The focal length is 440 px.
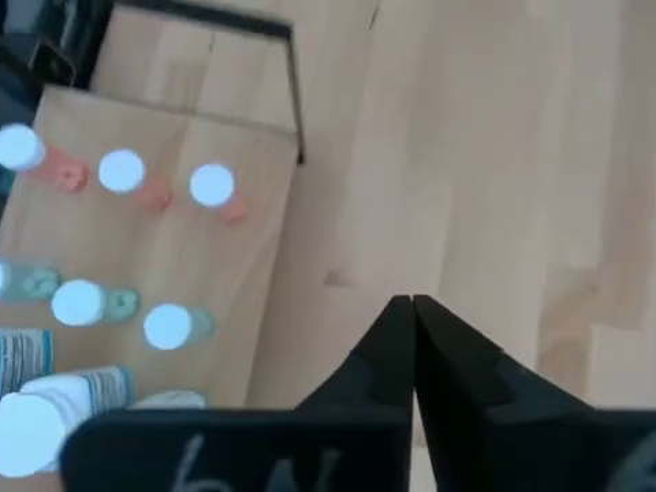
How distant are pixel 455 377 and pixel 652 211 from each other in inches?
16.85

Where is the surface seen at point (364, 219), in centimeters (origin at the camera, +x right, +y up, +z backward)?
(3.2, 2.3, -38.2)

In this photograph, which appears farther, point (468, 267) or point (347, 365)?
point (468, 267)

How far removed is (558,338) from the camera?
0.367 m

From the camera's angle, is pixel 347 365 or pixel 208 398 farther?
pixel 208 398

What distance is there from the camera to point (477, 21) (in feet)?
1.357

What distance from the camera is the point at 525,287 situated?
1.225ft

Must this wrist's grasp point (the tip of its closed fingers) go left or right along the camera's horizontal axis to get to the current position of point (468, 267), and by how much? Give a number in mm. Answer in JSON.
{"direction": "right", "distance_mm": 102}

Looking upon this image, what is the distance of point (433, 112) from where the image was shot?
398mm

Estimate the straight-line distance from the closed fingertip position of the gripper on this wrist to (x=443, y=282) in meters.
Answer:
0.278

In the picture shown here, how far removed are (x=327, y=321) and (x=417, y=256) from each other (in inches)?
3.73

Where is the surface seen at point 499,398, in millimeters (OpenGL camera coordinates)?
(23, -21, -58)

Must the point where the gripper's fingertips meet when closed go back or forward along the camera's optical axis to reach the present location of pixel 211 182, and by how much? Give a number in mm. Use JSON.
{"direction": "forward", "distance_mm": 169}

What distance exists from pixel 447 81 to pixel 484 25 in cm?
7.2

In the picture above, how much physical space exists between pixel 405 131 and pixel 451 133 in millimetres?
43

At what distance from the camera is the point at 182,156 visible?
1.123ft

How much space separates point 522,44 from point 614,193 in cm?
16.6

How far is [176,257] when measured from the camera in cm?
33.0

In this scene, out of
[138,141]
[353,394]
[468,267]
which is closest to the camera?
[353,394]

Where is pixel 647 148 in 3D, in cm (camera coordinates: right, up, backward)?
(30.3, 9.3, -39.5)

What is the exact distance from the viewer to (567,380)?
14.21 inches

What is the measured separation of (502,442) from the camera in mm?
51

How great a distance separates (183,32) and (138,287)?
23.8 centimetres

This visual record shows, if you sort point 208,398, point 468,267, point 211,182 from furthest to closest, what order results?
point 468,267 → point 208,398 → point 211,182

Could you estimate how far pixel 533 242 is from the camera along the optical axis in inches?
14.96

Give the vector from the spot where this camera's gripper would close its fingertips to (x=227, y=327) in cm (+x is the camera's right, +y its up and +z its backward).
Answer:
(-9.0, -4.0, -21.5)

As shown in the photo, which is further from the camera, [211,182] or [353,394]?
[211,182]
